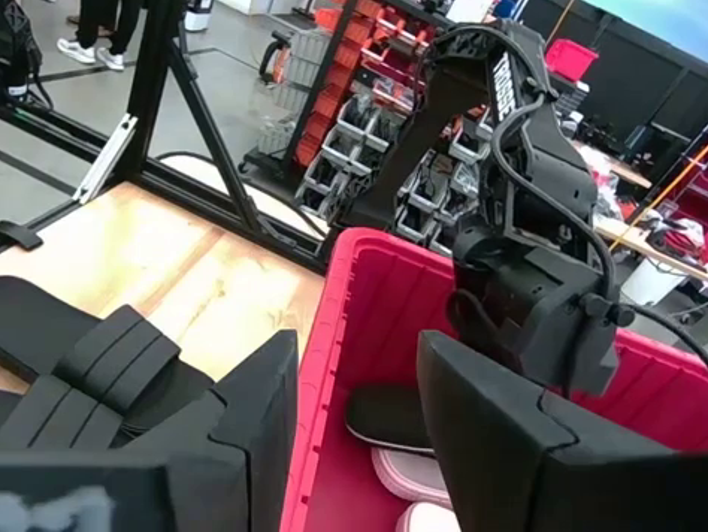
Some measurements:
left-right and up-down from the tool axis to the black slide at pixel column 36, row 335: Left 10.5 in and down 6.3 in.
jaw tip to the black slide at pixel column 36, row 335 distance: 17.0 in.
